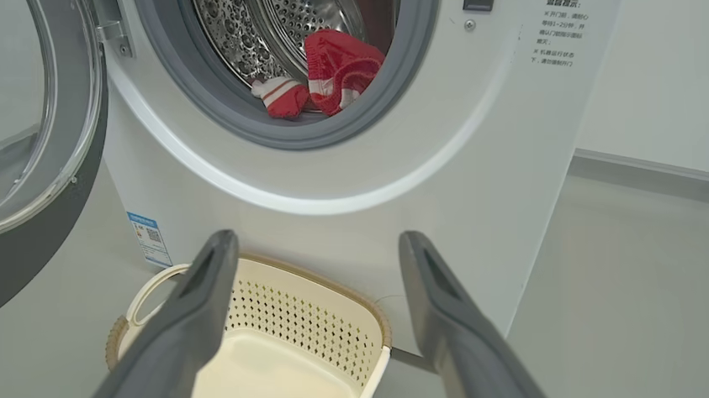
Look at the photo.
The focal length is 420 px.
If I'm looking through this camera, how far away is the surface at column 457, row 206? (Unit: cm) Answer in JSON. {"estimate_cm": 39.1}
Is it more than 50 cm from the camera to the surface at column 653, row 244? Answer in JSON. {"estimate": true}
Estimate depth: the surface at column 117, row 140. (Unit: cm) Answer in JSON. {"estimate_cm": 49.7}
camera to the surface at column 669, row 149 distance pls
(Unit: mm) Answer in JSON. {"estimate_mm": 857}
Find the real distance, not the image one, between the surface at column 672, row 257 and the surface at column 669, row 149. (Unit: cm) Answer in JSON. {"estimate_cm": 23.0}
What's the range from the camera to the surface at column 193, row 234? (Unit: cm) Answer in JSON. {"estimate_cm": 55.2}
